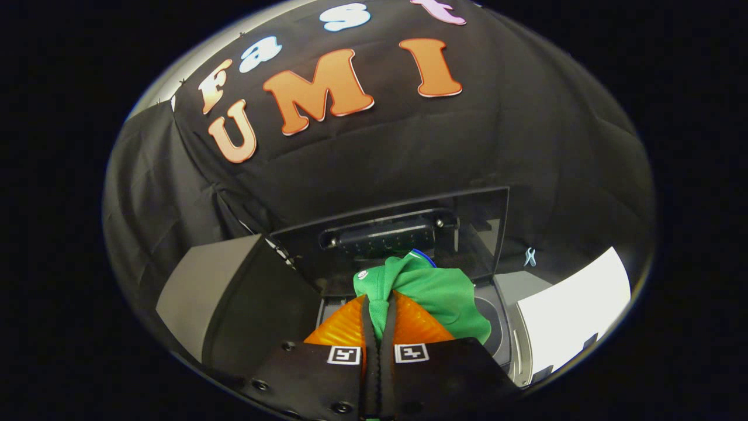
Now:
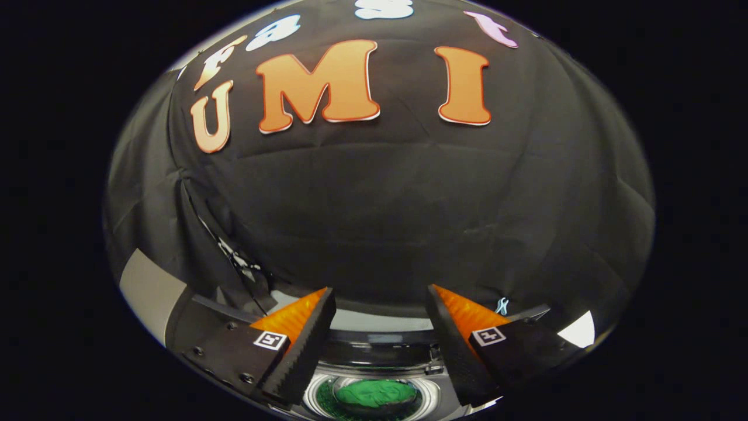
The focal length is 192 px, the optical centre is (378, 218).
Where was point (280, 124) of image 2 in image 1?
[299, 125]
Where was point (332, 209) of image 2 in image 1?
[357, 183]
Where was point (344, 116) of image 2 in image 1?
[348, 110]
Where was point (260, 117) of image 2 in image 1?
[281, 124]
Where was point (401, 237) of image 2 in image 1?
[419, 197]
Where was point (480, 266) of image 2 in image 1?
[496, 215]
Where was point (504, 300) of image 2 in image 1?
[530, 251]
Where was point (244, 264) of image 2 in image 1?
[287, 256]
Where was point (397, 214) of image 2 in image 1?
[410, 177]
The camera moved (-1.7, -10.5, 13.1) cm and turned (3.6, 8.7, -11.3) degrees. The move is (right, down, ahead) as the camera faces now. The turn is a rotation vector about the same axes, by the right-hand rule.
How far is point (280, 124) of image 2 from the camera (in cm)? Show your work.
Same point in image 1: (299, 125)
Lens distortion: too large to triangulate
Depth: about 45.6 cm
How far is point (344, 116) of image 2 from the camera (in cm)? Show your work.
Same point in image 1: (348, 110)
Lens distortion: too large to triangulate
Depth: about 44.6 cm
